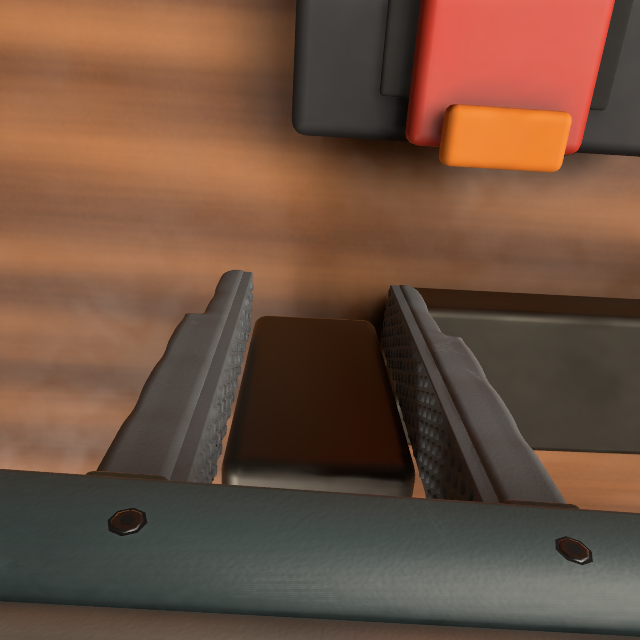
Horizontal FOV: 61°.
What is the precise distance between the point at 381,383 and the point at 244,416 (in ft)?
0.154

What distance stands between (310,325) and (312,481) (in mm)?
88

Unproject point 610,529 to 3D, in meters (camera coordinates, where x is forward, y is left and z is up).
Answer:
(0.077, -0.041, -0.030)

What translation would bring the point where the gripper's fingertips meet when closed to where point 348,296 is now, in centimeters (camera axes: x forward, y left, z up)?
(4.7, -1.4, 0.6)

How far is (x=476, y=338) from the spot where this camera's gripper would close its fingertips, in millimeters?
72

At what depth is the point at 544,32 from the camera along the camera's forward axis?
171 millimetres

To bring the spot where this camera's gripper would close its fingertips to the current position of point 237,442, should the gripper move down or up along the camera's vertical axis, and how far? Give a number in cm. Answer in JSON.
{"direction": "down", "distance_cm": 3.7}

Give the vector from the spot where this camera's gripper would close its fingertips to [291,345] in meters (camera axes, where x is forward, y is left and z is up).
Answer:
(-0.012, 0.010, -0.014)

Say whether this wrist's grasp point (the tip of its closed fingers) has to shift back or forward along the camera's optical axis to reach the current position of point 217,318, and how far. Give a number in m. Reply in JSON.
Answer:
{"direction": "back", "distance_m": 0.051}

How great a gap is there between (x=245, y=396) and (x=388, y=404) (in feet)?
0.141

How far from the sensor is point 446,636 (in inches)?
2.30

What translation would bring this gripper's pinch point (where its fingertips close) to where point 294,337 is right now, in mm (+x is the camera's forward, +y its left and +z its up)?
(-5, 9, -11)

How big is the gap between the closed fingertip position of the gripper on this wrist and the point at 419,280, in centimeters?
6.6

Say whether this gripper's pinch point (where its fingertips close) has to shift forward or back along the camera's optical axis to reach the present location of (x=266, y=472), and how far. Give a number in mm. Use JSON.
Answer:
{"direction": "back", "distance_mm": 74}

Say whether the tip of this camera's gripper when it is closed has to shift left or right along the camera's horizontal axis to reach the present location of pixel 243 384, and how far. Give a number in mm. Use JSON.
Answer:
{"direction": "left", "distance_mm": 24}

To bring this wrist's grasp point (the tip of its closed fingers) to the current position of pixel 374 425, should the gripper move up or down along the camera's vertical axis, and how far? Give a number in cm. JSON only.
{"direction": "down", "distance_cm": 3.4}

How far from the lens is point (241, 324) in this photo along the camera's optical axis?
0.164 meters

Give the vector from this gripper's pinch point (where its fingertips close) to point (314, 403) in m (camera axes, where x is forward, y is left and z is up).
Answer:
(-0.047, 0.001, -0.029)

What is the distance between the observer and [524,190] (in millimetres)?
238

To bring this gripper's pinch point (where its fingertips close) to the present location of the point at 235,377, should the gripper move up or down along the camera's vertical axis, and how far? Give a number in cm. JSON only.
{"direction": "down", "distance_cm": 2.2}
